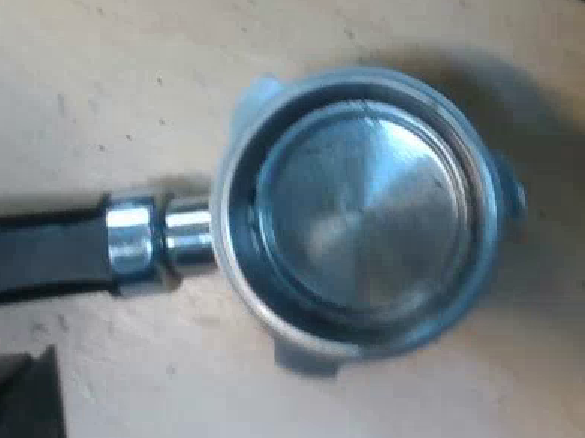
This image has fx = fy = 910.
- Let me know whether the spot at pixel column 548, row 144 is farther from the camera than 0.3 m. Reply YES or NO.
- NO
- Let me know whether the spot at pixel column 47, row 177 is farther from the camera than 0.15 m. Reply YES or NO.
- YES
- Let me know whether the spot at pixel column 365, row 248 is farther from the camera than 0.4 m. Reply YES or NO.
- NO
